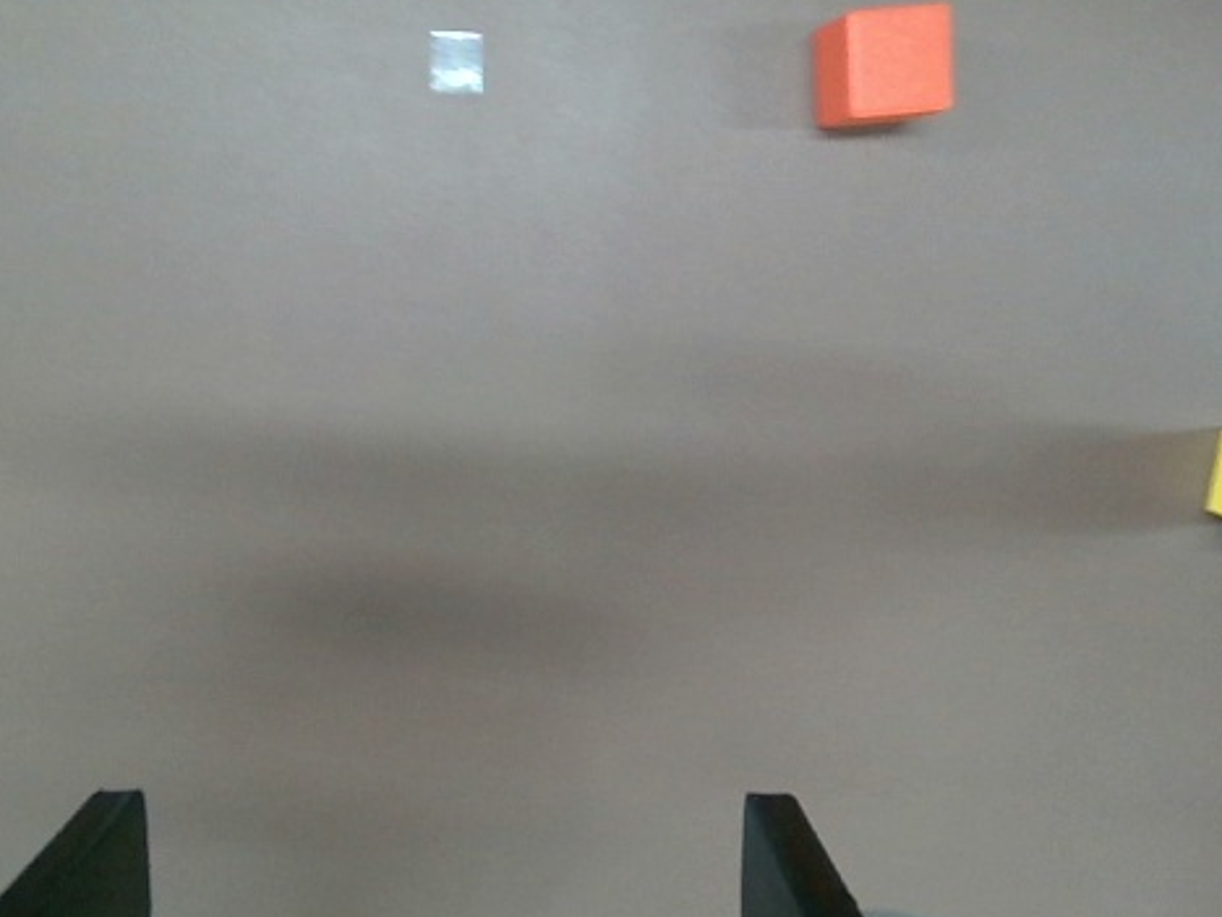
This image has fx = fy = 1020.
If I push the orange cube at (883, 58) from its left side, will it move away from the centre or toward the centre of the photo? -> away from the centre
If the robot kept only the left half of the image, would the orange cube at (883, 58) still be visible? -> no
